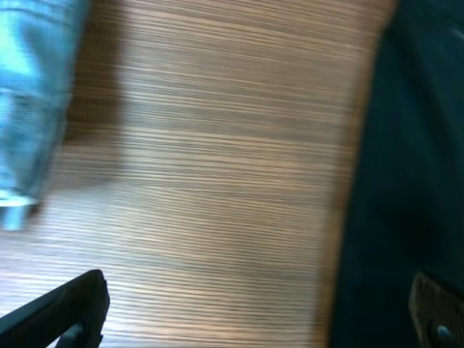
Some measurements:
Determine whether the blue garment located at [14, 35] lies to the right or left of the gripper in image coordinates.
Left
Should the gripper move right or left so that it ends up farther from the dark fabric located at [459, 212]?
Left
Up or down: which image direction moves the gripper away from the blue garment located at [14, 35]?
Down
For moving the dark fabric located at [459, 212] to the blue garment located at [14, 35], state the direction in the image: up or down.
Up
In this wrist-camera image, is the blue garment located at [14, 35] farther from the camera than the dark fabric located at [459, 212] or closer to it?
Closer
